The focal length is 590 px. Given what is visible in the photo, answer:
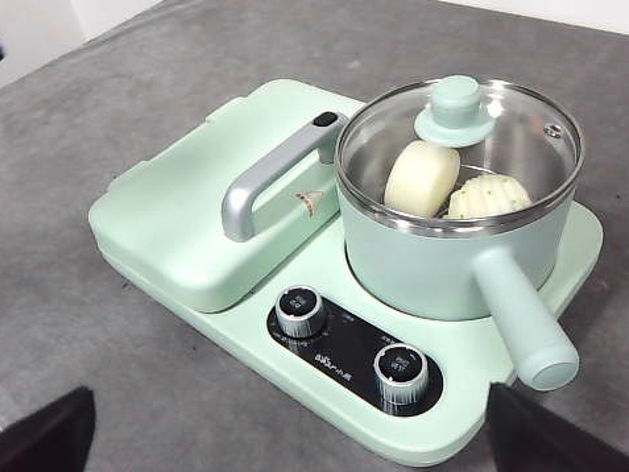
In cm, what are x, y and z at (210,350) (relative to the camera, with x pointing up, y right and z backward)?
(-9.3, -8.5, -47.9)

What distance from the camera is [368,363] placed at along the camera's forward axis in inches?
15.17

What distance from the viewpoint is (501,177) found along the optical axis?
41.1cm

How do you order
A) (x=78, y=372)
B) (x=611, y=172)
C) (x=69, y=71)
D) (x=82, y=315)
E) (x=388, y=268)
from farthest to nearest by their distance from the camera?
(x=69, y=71) → (x=611, y=172) → (x=82, y=315) → (x=78, y=372) → (x=388, y=268)

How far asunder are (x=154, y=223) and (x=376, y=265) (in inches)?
7.13

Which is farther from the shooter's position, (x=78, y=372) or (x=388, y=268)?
(x=78, y=372)

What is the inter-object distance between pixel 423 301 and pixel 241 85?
19.36 inches

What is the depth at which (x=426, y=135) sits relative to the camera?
379mm

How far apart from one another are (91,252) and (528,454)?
0.55 m

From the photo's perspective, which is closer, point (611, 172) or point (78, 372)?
point (78, 372)

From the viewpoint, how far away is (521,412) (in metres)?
0.11

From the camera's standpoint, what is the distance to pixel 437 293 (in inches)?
15.24

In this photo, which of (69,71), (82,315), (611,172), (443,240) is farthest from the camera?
(69,71)

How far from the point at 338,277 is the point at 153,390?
0.558ft

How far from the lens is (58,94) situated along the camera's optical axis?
0.83 meters

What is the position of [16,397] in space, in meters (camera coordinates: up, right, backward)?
(-0.131, -0.241, -0.468)

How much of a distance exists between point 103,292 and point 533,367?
15.25 inches

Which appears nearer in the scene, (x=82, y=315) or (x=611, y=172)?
(x=82, y=315)

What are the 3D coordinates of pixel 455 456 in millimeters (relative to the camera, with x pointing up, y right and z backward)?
(-146, 93, -392)

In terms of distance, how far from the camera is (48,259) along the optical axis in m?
0.58

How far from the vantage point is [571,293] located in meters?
0.42

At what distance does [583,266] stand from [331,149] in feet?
0.67

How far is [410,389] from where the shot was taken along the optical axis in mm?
356
